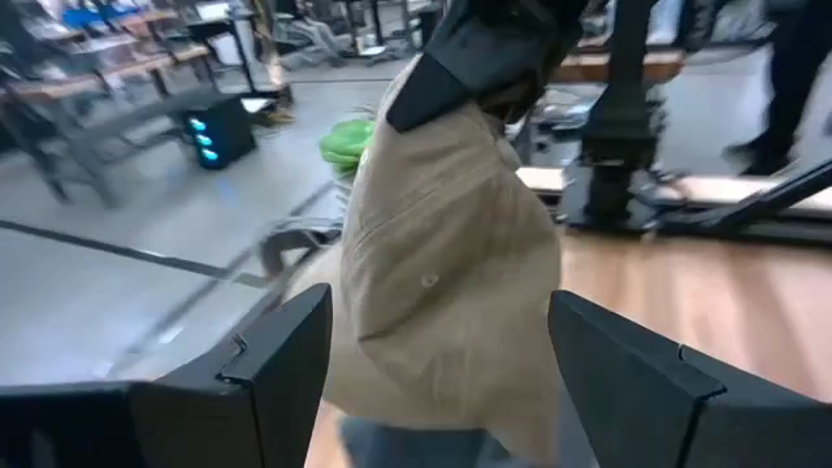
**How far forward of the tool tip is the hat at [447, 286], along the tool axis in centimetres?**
About 9.0 cm.

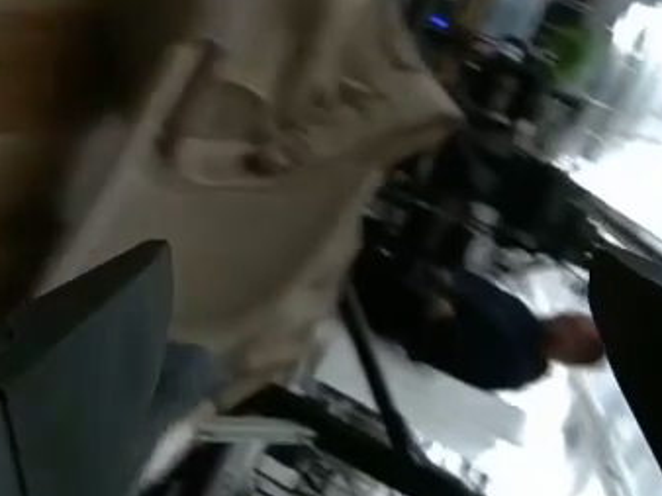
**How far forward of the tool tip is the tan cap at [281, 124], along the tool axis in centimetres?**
About 20.0 cm.

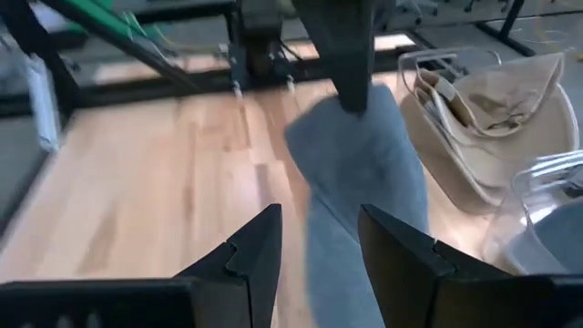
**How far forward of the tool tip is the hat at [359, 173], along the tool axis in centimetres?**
About 9.3 cm.

